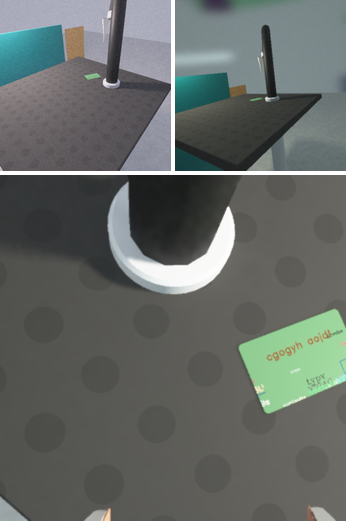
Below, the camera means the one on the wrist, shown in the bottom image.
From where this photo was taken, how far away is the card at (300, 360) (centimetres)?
~33.6 centimetres

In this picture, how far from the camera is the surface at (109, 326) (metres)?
~0.329 metres

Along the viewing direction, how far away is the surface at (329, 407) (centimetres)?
~33.2 centimetres

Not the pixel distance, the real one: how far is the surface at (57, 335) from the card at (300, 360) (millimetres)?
~175 millimetres

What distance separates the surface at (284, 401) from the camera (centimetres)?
~32.9 centimetres

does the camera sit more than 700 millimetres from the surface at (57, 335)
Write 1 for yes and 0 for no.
0

